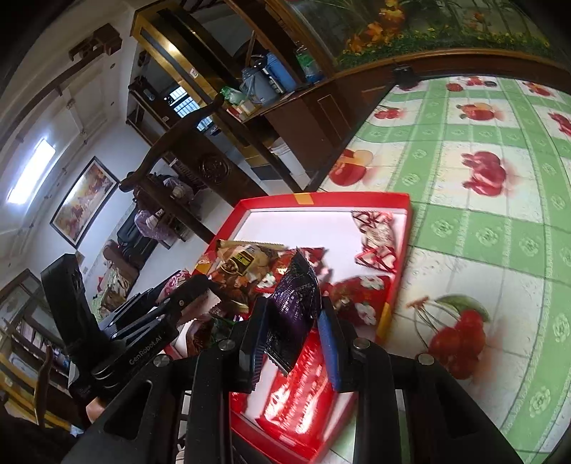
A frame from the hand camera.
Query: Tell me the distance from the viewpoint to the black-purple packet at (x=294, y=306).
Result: Approximately 10.9 centimetres.
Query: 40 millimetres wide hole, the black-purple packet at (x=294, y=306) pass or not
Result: yes
